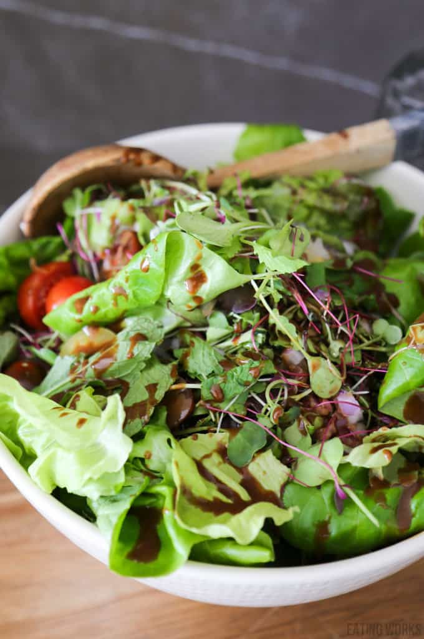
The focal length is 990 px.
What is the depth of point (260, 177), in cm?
47.8
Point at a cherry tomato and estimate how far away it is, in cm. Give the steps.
Pixel: (40, 291)
Edge pixels: (24, 321), (57, 262)
Apparent size = √((57 − 24)² + (321 − 262)²) = 68 px
Real size ≈ 3.0 cm
Depth = focal length × real size / apparent size = 990 × 3.0 / 68 = 43.7 cm
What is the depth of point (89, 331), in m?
0.40
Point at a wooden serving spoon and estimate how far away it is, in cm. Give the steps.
Pixel: (86, 175)
Edge pixels: (25, 208), (156, 153)
Apparent size = √((156 − 25)² + (208 − 153)²) = 142 px
Real size ≈ 6.4 cm
Depth = focal length × real size / apparent size = 990 × 6.4 / 142 = 44.6 cm
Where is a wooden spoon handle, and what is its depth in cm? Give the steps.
Pixel: (321, 155)
Edge pixels: (207, 177), (395, 140)
Apparent size = √((395 − 207)² + (177 − 140)²) = 192 px
Real size ≈ 9.2 cm
Depth = focal length × real size / apparent size = 990 × 9.2 / 192 = 47.4 cm
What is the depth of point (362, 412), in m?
0.39
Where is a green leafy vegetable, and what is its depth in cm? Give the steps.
Pixel: (149, 283)
Edge pixels: (44, 319), (224, 260)
Apparent size = √((224 − 44)² + (319 − 260)²) = 189 px
Real size ≈ 7.3 cm
Depth = focal length × real size / apparent size = 990 × 7.3 / 189 = 38.2 cm
